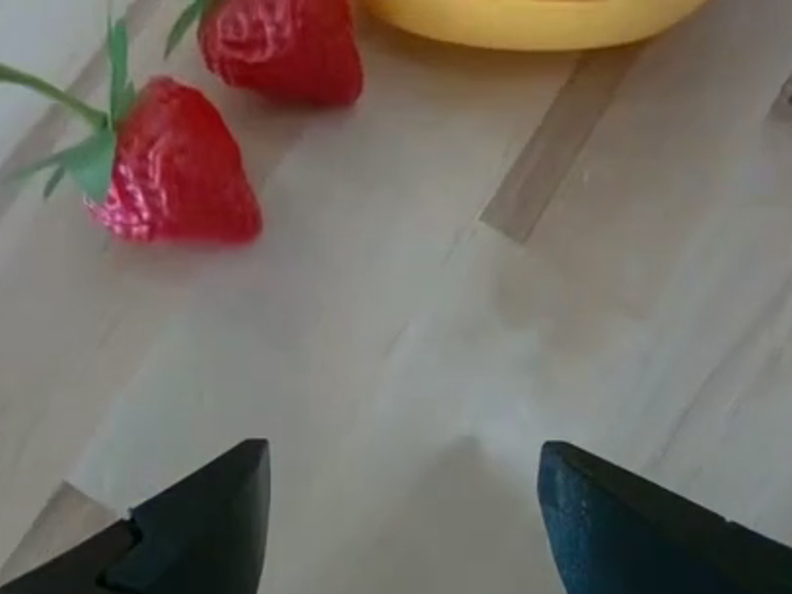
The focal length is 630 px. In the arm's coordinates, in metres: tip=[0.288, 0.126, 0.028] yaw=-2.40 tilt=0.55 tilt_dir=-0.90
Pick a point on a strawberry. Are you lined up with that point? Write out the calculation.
Strawberry: pixel (156, 168)
Where the gripper would land: (393, 469)
Offset right in the picture ~ -0.044 m
Offset up in the picture ~ 0.053 m
Picture right, in the arm's axes = (cos(yaw), sin(yaw)) = (cos(-2.40), sin(-2.40)) = (-0.737, -0.675)
Picture up, in the arm's axes = (-sin(yaw), cos(yaw)) = (0.675, -0.737)
Move = offset right * picture right + offset up * picture up = -0.044 * (-0.737, -0.675) + 0.053 * (0.675, -0.737) = (0.068, -0.009) m
Goal = tip + move = (0.288, 0.126) + (0.068, -0.009) = (0.356, 0.117) m
Distance to move = sqrt(0.068**2 + (-0.009)**2) = 0.069 m
Lined up (within 0.02 m)? 0.069 >= 0.02, so no
